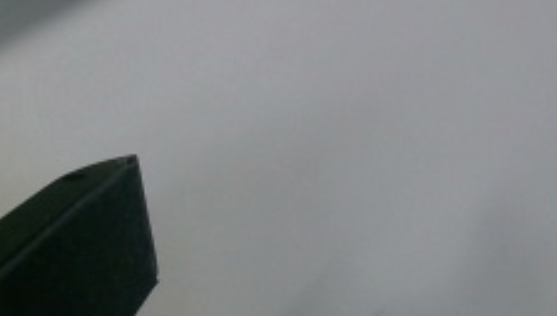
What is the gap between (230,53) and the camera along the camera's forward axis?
0.646ft

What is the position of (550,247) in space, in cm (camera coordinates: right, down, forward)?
(7.5, 2.5, 13.8)

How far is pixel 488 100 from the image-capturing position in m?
0.173

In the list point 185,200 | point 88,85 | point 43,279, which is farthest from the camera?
point 88,85

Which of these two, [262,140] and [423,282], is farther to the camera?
[262,140]

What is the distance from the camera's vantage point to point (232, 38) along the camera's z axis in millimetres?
202

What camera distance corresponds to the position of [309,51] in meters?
0.194

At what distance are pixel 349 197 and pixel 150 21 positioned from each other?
4.20 inches

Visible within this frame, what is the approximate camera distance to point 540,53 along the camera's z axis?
0.602 feet

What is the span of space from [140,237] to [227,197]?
0.064 metres

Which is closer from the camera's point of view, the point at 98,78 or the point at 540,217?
the point at 540,217

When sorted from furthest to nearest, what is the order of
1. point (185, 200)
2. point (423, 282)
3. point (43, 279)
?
point (185, 200) > point (423, 282) > point (43, 279)

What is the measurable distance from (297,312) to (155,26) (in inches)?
4.87

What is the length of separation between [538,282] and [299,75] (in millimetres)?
102

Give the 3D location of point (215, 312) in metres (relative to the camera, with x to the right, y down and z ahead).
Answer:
(-0.016, 0.039, 0.139)

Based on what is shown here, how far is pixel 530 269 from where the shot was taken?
5.33 inches

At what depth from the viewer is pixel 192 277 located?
14.5cm

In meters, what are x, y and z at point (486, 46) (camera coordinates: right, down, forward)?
(0.075, -0.040, 0.188)

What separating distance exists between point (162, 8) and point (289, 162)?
0.290 ft

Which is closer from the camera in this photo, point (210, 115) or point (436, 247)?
point (436, 247)

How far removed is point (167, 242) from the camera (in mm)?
153

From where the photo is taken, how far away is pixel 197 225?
15.5 cm

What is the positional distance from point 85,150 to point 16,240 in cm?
10.7
